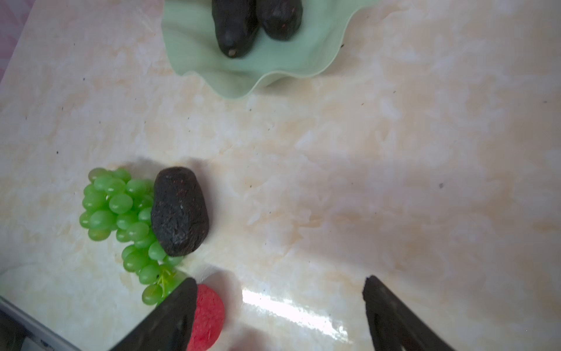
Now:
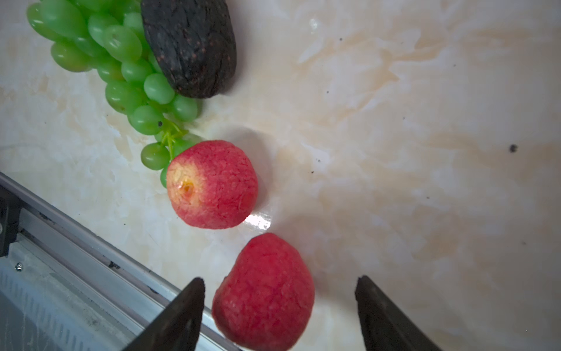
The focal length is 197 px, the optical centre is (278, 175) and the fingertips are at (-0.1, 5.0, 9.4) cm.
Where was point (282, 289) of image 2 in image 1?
out of view
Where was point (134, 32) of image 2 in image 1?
[145, 223]
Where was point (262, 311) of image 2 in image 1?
out of view
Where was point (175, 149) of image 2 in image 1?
[167, 288]
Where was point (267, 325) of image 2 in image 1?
out of view
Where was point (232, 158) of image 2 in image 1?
[204, 303]
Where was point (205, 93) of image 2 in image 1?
[188, 252]
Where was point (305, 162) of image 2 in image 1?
[255, 291]
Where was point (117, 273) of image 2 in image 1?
out of view
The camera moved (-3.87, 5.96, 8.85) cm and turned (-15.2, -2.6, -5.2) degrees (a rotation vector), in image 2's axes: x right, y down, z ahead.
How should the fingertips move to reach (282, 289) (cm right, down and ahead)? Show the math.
In image 1: out of view, so can't triangulate
Depth by eye ≈ 9.2 cm
Right of the camera ≈ 0.2 cm
Down from the camera ≈ 5.0 cm
Offset = (right, down, depth) - fingertips = (0.2, 5.0, 9.2) - (-0.1, 5.0, 9.4) = (0.3, 0.0, -0.2) cm
Between the fingers? yes
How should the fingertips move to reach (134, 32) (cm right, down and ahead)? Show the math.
In image 1: (145, 223)
Lens distortion: small, but non-square pixels can throw off triangulation
Depth by eye ≈ 12.0 cm
Right of the camera ≈ -8.8 cm
Down from the camera ≈ -8.1 cm
Offset = (right, down, depth) - fingertips = (-8.8, -8.1, 12.0) - (-0.1, 5.0, 9.4) = (-8.7, -13.1, 2.6) cm
Between the fingers? no
